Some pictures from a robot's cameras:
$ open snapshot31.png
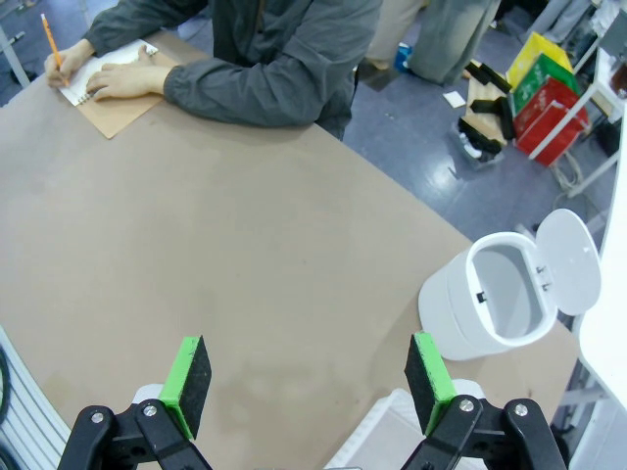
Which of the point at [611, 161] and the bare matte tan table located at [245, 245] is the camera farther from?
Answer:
The point at [611, 161]
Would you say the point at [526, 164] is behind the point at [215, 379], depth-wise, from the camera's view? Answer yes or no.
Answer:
Yes
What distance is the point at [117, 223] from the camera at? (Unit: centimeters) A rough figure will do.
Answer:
46 centimetres
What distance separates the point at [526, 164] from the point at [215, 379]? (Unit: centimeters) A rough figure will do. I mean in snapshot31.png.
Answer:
212 centimetres
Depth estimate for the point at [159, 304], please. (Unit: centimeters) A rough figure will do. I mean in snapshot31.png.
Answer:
43 centimetres
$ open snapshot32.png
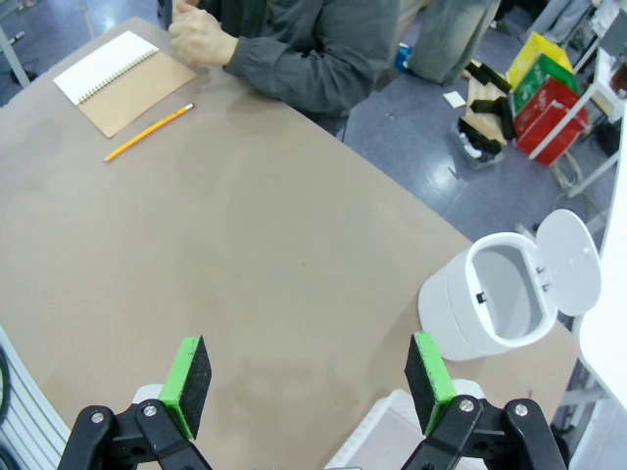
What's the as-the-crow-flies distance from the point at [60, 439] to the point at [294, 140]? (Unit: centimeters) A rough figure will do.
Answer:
59 centimetres
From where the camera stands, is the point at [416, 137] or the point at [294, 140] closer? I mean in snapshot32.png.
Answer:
The point at [294, 140]
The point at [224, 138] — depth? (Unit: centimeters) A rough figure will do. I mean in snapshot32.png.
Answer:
54 centimetres
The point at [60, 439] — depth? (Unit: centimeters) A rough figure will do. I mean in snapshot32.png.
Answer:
35 centimetres
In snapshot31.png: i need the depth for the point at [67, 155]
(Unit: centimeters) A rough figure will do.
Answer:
50 centimetres
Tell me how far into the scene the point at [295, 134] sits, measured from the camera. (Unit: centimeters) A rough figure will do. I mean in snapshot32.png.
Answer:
56 centimetres
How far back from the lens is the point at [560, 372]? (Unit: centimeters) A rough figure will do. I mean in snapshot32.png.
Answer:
46 centimetres
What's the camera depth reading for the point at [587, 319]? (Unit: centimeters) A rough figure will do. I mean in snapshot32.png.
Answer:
51 centimetres
